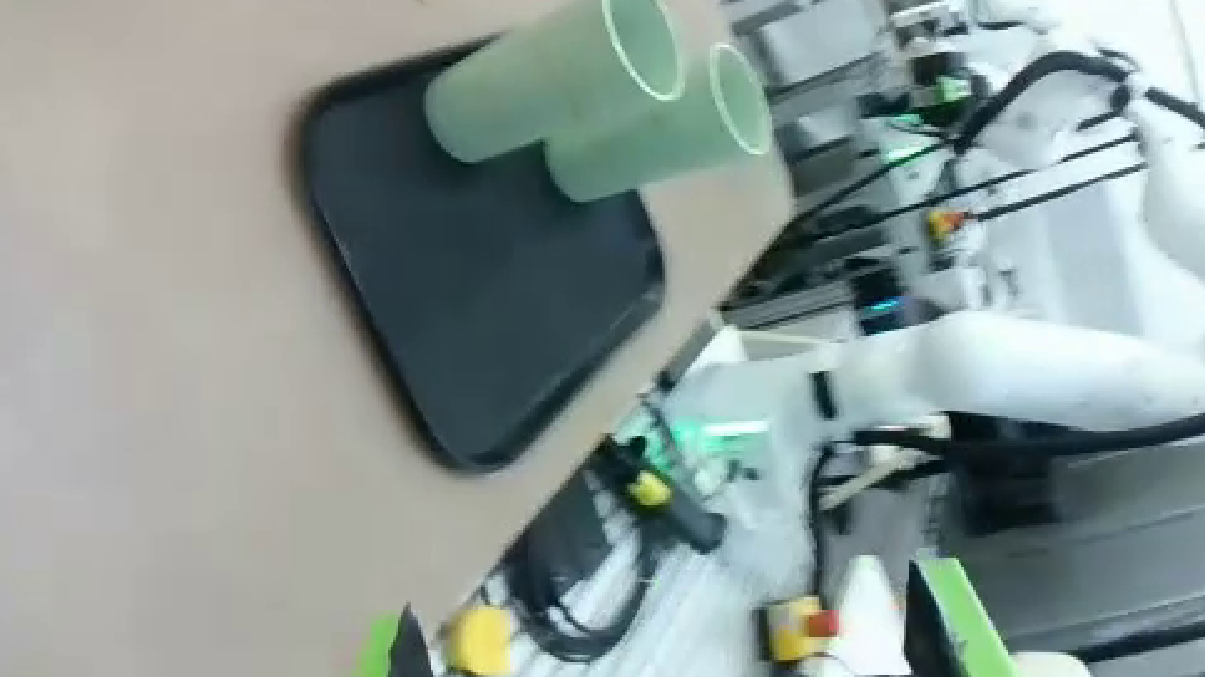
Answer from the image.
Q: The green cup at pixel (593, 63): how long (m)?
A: 0.171 metres
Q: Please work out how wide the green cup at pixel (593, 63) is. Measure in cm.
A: 7.1 centimetres
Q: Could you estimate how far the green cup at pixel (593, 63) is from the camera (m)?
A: 0.514 metres
